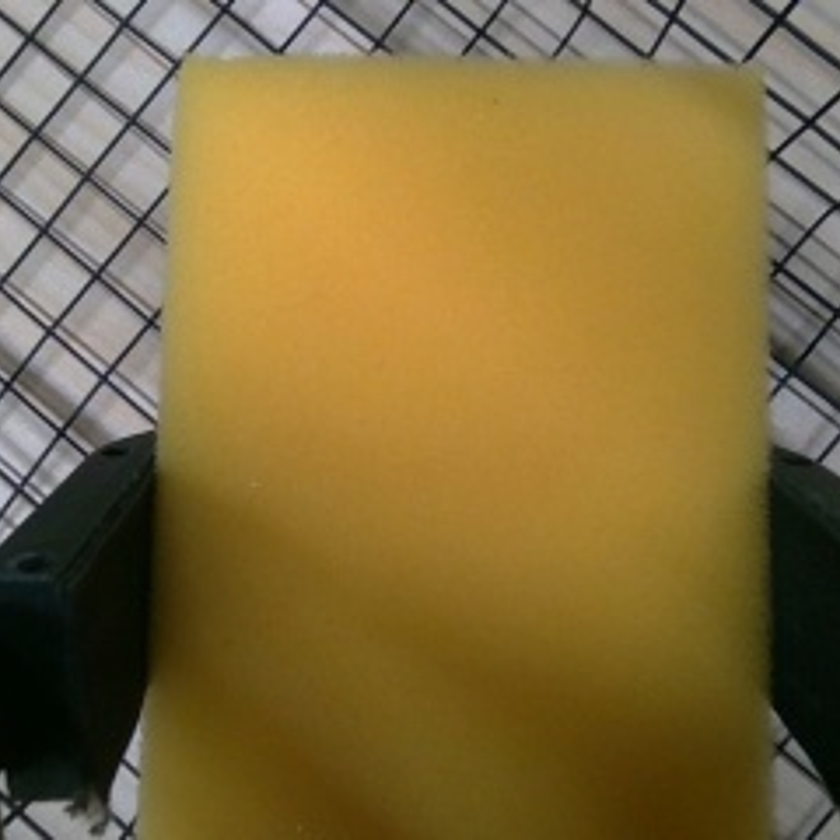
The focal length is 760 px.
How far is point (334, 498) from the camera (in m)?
0.081
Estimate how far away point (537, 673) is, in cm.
8.0
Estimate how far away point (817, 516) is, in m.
0.076
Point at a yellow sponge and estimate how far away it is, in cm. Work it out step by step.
Pixel: (456, 652)
Endpoints: (162, 449), (764, 449)
Apparent span = 764 - 162 = 602 px
Real span ~ 6.6 cm
Distance = focal length * real span / apparent span = 760 * 6.6 / 602 = 8.3 cm
